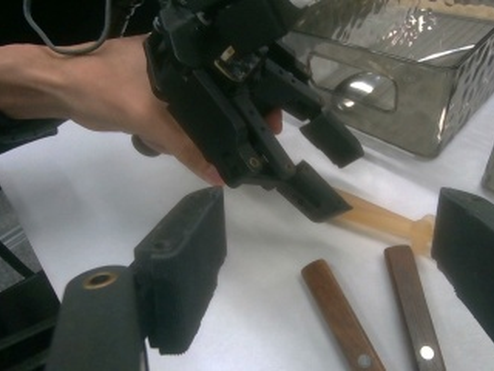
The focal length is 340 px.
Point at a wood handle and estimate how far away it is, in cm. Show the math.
Pixel: (357, 348)
Opposite edges: (328, 326), (354, 312)
Size in the image = sqrt((354 - 328)^2 + (326 - 312)^2) = 30 px
Real size ≈ 1.5 cm
Distance = focal length * real size / size in the image = 340 * 1.5 / 30 = 17.0 cm
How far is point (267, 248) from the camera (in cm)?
22.2
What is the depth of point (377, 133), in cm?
27.3
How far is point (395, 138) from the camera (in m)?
0.26
